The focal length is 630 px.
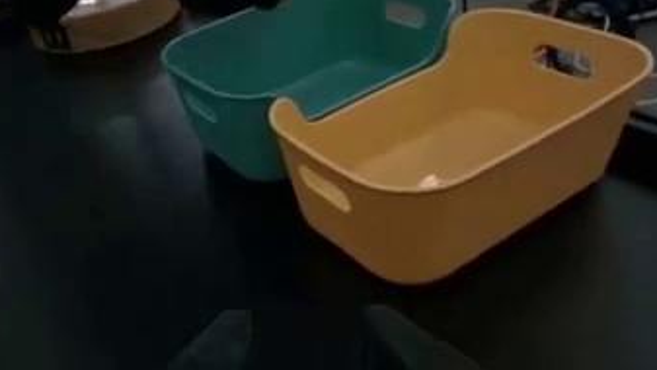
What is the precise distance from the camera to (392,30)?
418 mm

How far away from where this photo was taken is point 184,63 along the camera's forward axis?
0.38 m

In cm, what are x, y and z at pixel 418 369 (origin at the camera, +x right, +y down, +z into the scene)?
(1.1, 2.3, 8.0)

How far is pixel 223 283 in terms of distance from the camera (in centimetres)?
28.7

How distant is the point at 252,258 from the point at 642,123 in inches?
7.75

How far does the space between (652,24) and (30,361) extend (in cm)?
247.2

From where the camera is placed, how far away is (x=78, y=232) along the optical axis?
1.068 feet

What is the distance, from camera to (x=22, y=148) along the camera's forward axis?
406 mm

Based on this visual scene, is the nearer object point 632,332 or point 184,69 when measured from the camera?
point 632,332

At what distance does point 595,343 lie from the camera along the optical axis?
248mm

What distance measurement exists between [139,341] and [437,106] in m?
0.21

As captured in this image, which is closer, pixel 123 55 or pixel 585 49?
pixel 585 49

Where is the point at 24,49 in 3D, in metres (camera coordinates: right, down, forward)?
(-0.279, -0.125, 0.555)

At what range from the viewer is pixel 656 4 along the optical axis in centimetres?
237.0

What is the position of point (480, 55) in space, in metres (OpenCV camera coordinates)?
(0.080, -0.069, 0.361)

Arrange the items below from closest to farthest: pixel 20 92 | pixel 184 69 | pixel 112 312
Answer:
pixel 112 312
pixel 184 69
pixel 20 92

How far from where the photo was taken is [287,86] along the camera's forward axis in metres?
0.43

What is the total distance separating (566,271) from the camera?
11.01 inches

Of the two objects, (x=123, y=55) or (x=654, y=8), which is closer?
(x=123, y=55)

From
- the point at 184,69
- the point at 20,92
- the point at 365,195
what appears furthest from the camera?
the point at 20,92

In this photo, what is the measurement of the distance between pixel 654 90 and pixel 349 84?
1813 millimetres

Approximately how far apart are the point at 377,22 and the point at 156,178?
0.578 ft

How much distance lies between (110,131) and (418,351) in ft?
1.21
